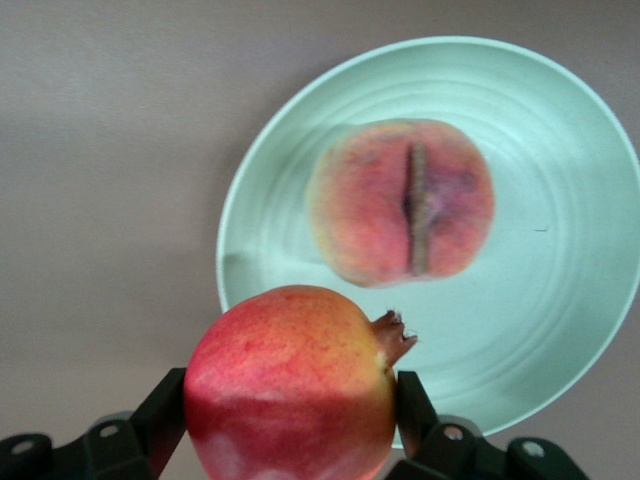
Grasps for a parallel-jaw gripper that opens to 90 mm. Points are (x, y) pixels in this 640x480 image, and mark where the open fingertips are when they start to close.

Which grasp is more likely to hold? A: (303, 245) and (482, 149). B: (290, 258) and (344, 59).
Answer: A

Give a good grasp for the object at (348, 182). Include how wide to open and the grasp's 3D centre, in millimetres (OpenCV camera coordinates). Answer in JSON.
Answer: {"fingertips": [[329, 274], [457, 117]], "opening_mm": 90, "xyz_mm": [30, -19, 174]}

